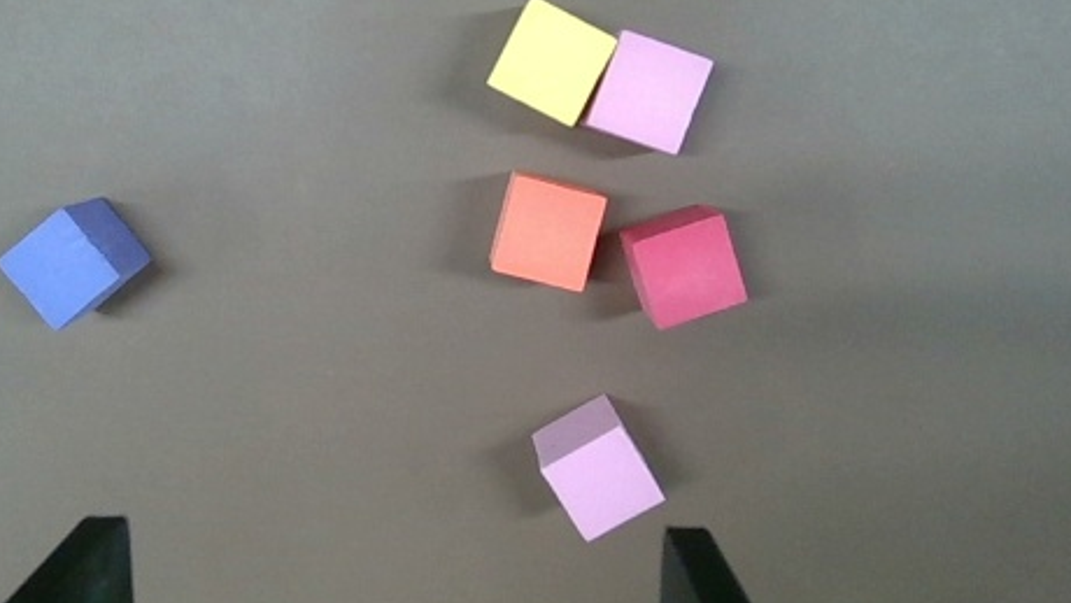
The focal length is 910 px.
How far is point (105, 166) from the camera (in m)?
0.632
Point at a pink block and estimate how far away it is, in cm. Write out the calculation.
Location: (594, 466)
Opposite edges: (564, 417), (625, 522)
Apparent span = √((625 − 564)² + (522 − 417)²) = 121 px
Actual span ≈ 8.0 cm
Distance from the camera = focal length × actual span ÷ apparent span = 910 × 8.0 ÷ 121 = 60.2 cm
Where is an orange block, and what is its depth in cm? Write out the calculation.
Location: (552, 220)
Opposite edges: (535, 279), (560, 182)
Apparent span = √((560 − 535)² + (279 − 182)²) = 100 px
Actual span ≈ 6.4 cm
Distance from the camera = focal length × actual span ÷ apparent span = 910 × 6.4 ÷ 100 = 58.2 cm
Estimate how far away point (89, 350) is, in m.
0.651
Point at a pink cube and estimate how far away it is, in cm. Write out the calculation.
Location: (683, 257)
Opposite edges: (634, 282), (731, 249)
Apparent span = √((731 − 634)² + (282 − 249)²) = 102 px
Actual span ≈ 6.4 cm
Distance from the camera = focal length × actual span ÷ apparent span = 910 × 6.4 ÷ 102 = 57.1 cm
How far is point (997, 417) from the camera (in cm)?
64.4
